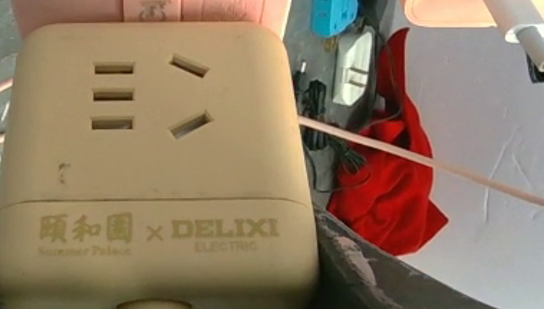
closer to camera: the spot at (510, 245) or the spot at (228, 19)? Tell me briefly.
The spot at (228, 19) sits closer.
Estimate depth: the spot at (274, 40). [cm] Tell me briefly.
That's 12.5 centimeters.
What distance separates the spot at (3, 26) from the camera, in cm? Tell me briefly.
I'd estimate 21.9 centimeters.
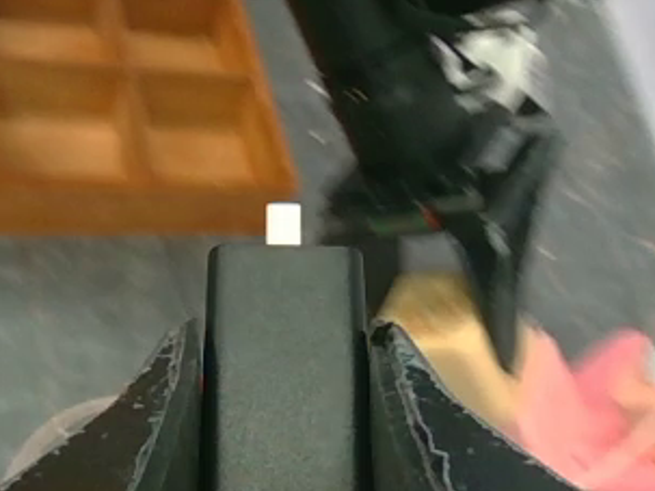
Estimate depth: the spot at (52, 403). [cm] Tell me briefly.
That's 47.1 centimeters.
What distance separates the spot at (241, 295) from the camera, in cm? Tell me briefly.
I'd estimate 14.6 centimeters.
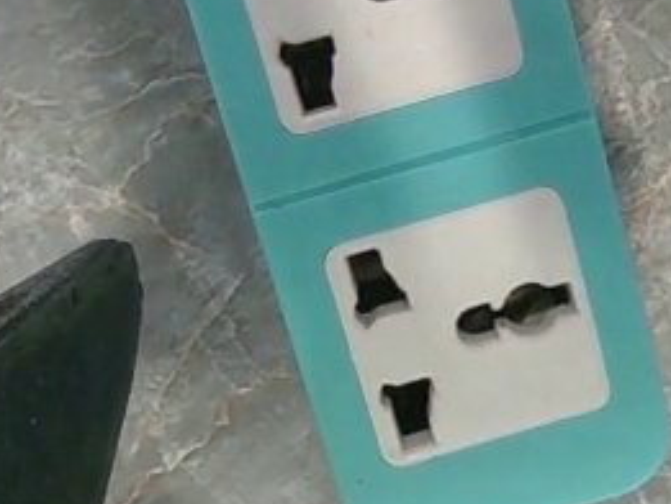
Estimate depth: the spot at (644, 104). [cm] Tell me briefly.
That's 17.7 centimeters.
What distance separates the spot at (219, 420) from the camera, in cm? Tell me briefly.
I'd estimate 19.3 centimeters.
